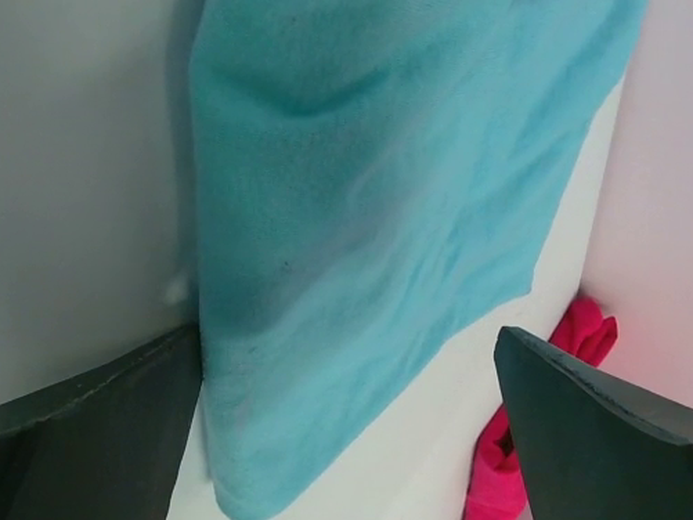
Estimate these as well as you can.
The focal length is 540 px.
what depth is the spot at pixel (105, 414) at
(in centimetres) 9.2 centimetres.
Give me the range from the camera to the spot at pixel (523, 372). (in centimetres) 12.8 centimetres.
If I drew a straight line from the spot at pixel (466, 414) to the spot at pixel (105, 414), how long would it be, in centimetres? 35.1 centimetres.
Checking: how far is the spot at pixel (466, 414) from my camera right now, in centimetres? 40.5 centimetres.
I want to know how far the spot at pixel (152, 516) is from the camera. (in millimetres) 117 millimetres.
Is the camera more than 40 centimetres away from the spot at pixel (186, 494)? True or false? False.
